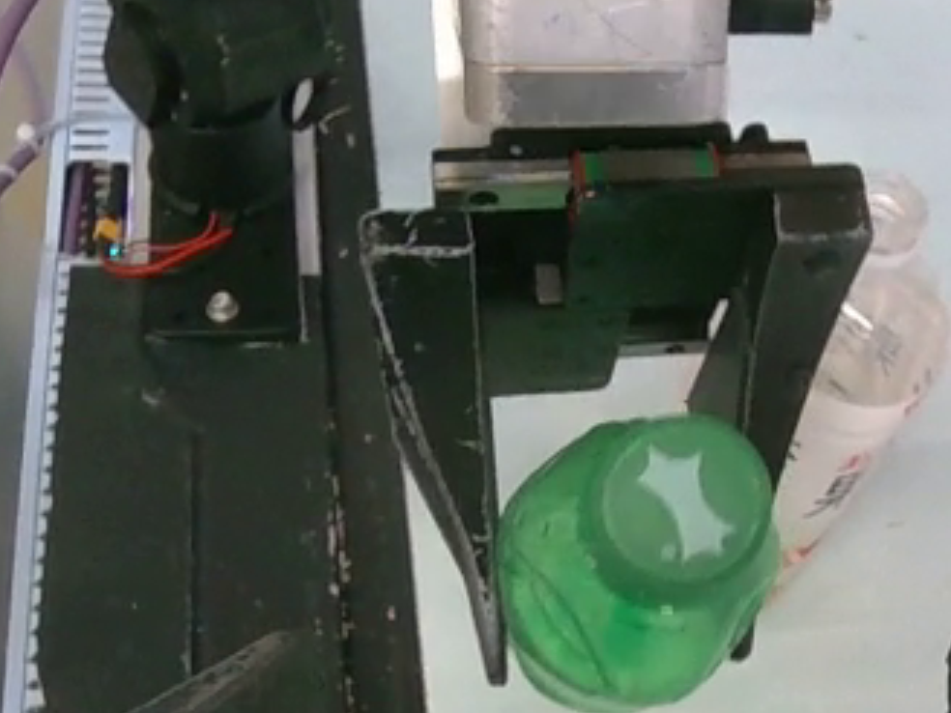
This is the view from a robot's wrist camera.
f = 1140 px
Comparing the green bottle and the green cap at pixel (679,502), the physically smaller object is the green cap.
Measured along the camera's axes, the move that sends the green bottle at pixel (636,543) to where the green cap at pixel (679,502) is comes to 7 millimeters right, 6 millimeters up and 0 millimeters back.
